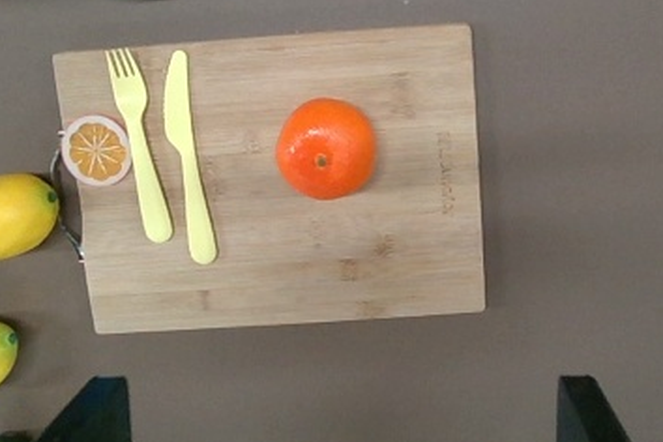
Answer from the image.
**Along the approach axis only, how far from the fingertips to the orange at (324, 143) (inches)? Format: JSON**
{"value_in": 14.2}

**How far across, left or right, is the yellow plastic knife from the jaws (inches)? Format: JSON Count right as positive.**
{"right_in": -6.2}

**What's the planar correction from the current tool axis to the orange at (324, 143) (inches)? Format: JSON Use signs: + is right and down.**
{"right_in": -1.5, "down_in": -0.5}

